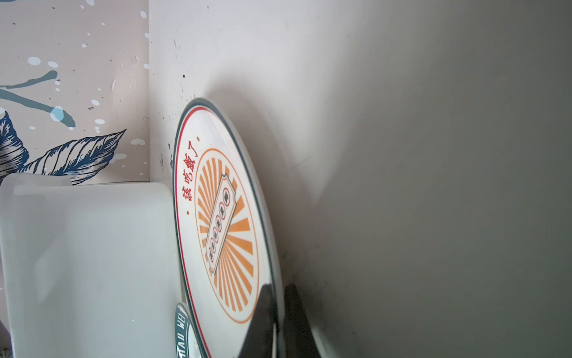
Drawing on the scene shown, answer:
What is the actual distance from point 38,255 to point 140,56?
336 millimetres

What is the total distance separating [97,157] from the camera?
458 millimetres

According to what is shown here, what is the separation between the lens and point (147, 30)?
0.362 m

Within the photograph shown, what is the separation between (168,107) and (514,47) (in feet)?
1.057

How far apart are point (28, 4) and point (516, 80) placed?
1.693 feet

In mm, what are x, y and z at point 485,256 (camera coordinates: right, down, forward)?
(43, 15, 48)

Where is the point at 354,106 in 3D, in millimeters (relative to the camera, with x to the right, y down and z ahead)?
(21, -21, 67)

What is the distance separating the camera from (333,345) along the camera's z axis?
86mm

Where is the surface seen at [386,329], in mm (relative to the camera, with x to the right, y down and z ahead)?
(31, 43, 68)

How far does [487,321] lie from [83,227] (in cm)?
31.5

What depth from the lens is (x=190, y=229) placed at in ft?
0.661

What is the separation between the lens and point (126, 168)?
503mm

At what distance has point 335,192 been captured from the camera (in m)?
0.077

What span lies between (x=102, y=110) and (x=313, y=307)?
51.9 centimetres

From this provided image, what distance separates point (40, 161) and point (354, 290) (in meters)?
0.616

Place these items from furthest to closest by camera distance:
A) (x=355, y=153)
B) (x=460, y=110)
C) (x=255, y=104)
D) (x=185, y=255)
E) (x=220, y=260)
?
(x=185, y=255) > (x=220, y=260) > (x=255, y=104) > (x=355, y=153) > (x=460, y=110)

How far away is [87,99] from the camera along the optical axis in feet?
1.260

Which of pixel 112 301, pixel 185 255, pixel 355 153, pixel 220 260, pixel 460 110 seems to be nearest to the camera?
pixel 460 110

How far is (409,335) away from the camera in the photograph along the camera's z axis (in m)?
0.063

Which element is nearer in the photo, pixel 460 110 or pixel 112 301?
pixel 460 110

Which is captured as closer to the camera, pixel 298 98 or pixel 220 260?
pixel 298 98

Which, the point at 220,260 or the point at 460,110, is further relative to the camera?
the point at 220,260

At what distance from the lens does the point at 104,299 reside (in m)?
0.236
